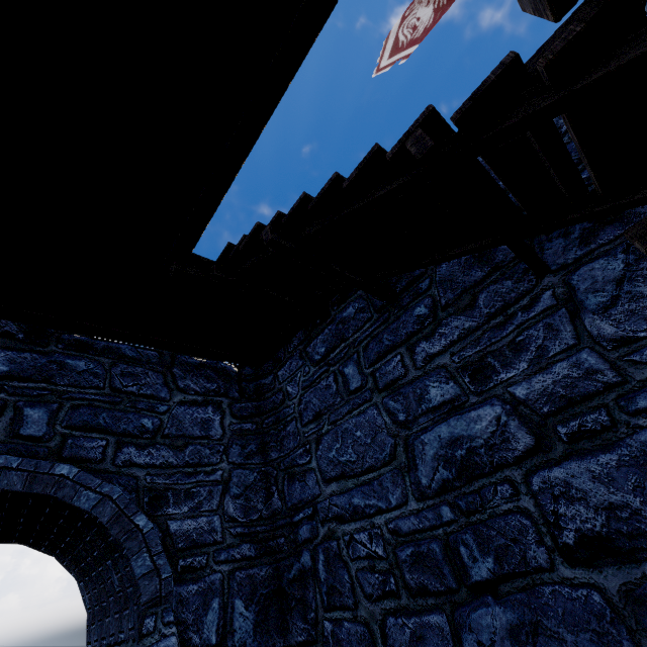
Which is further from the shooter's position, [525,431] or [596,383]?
[525,431]

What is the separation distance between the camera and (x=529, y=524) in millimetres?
2293

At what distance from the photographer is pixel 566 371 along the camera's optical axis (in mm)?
2352

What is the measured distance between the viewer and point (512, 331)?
8.88 feet

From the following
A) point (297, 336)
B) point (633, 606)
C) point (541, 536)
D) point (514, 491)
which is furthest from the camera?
point (297, 336)

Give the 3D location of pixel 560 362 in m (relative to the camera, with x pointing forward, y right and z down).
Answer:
(2.39, 1.75, 0.29)

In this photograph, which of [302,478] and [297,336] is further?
[297,336]

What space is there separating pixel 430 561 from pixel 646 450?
5.94 feet

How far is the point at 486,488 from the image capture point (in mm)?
2553

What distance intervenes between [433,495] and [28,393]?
430 centimetres

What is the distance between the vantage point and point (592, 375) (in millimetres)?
2234

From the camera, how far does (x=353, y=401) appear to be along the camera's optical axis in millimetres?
3861

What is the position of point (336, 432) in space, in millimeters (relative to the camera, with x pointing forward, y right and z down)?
(3949, 154, 1327)

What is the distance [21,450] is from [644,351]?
5.30m

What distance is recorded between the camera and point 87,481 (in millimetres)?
3320

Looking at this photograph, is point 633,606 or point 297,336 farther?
point 297,336

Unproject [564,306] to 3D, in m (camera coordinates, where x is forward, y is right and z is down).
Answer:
(2.46, 1.84, -0.13)

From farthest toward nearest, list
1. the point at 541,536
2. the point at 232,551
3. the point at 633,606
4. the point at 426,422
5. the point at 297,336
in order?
1. the point at 297,336
2. the point at 232,551
3. the point at 426,422
4. the point at 541,536
5. the point at 633,606

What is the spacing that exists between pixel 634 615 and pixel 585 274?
2.11 metres

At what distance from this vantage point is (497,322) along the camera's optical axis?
2.81 metres

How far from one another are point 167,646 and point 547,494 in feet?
11.5

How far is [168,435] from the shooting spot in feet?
13.7

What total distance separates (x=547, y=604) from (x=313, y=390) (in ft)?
9.79
